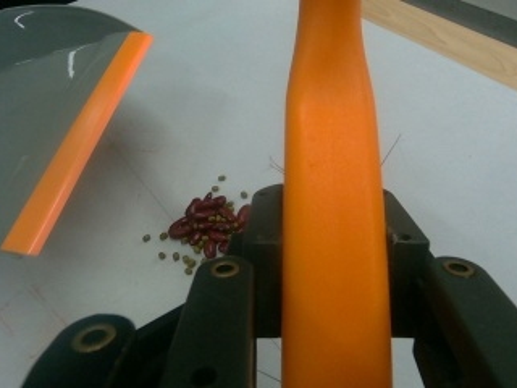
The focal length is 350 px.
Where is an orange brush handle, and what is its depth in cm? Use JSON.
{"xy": [335, 283], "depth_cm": 7.2}
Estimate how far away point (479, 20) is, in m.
1.480
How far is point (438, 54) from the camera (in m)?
0.347
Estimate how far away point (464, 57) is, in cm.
37.5
